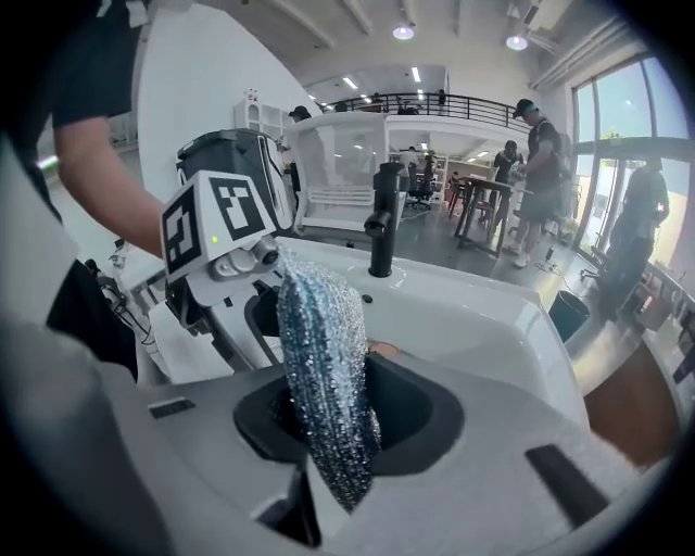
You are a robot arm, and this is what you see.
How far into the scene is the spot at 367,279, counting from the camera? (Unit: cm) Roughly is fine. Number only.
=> 31
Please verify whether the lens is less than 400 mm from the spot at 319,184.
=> no
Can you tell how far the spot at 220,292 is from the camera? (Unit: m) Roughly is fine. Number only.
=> 0.11
